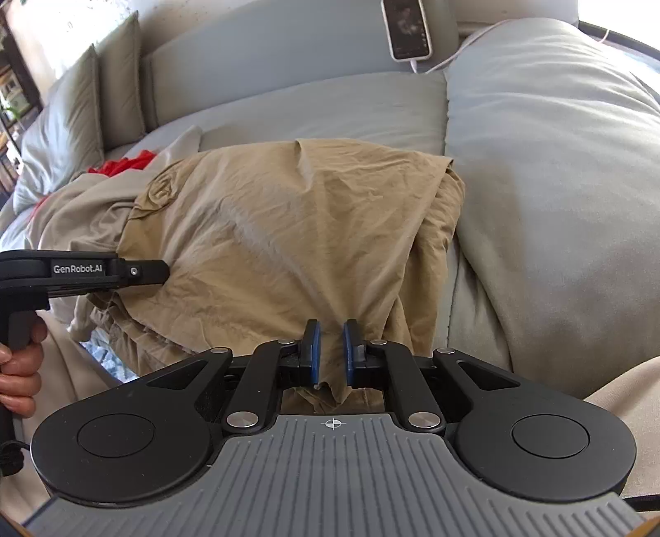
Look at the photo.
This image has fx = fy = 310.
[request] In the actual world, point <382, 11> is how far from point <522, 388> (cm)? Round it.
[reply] 69 centimeters
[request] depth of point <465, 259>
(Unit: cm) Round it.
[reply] 21 centimeters
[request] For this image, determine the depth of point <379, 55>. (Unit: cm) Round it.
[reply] 53 centimeters
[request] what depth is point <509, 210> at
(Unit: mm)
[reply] 195 millimeters
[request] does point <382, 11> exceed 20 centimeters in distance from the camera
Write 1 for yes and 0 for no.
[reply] 1
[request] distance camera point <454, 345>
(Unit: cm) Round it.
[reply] 17 centimeters
